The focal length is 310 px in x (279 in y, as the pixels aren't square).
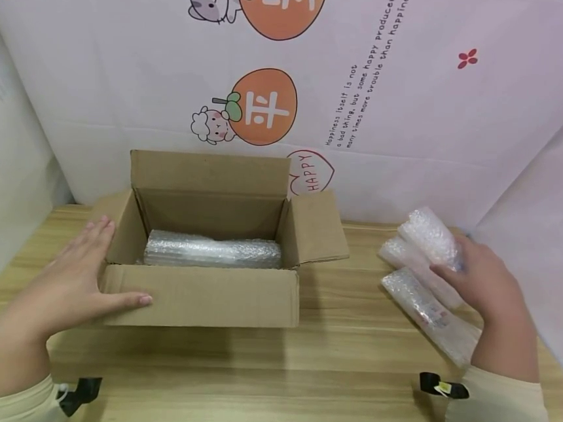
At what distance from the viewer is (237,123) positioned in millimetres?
583

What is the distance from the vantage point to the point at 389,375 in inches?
20.31

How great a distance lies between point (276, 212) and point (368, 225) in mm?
336

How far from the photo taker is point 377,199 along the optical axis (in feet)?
2.462

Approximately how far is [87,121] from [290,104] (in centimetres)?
39.3

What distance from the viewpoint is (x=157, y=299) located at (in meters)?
0.390

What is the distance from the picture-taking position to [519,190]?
2.417 ft

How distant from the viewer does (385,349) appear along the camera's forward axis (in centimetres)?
55.0

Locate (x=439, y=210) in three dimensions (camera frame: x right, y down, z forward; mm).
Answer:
(376, -1, 778)

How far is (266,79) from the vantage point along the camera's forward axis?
1.728 ft

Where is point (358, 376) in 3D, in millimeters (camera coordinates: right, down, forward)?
(120, 289, 506)

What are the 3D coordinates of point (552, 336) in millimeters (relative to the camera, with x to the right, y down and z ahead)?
(506, 262, 630)

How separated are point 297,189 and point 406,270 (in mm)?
290

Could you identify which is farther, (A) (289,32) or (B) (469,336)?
(B) (469,336)

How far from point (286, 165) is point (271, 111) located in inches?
5.39

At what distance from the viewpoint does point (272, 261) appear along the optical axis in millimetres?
530

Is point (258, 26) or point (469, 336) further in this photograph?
point (469, 336)

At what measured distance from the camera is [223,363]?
487mm

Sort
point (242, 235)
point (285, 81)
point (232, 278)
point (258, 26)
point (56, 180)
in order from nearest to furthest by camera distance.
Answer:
point (232, 278)
point (258, 26)
point (285, 81)
point (242, 235)
point (56, 180)

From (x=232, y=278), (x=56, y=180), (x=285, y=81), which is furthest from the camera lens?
(x=56, y=180)

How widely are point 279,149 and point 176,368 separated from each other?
464 mm

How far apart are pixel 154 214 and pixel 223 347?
27.8 cm

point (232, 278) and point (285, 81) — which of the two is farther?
point (285, 81)
